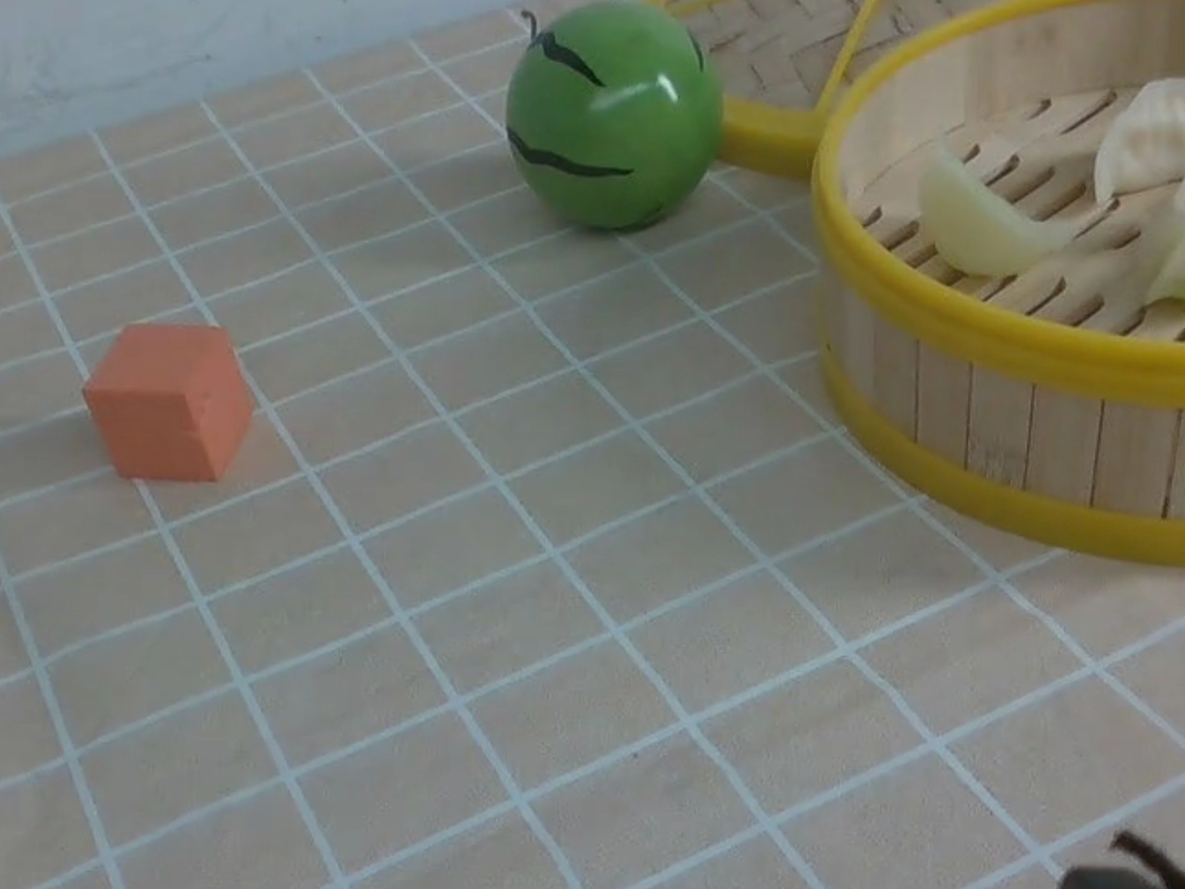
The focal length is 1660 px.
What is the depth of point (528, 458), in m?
0.512
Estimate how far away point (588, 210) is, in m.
0.585
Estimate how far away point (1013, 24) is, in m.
0.546
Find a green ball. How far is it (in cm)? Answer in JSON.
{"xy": [618, 85], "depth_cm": 55.8}
